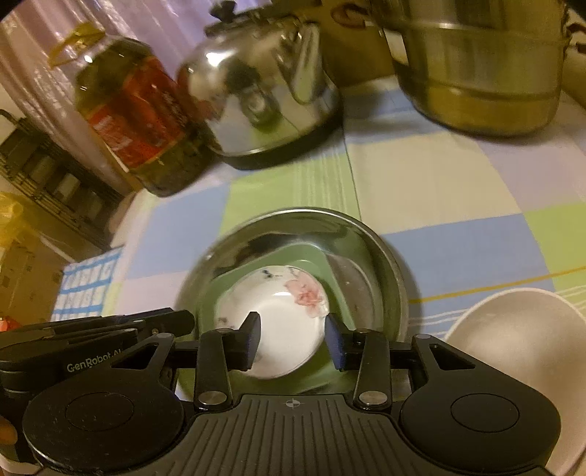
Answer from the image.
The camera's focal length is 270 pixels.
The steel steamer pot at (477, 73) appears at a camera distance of 18.4 centimeters.
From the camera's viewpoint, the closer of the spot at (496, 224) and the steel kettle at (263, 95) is the spot at (496, 224).
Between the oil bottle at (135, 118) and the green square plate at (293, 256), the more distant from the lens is the oil bottle.
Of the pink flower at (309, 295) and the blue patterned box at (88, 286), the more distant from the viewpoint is the blue patterned box.
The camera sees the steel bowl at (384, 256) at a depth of 20.1 centimeters.
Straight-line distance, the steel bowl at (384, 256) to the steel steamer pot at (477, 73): 22.3 centimeters.
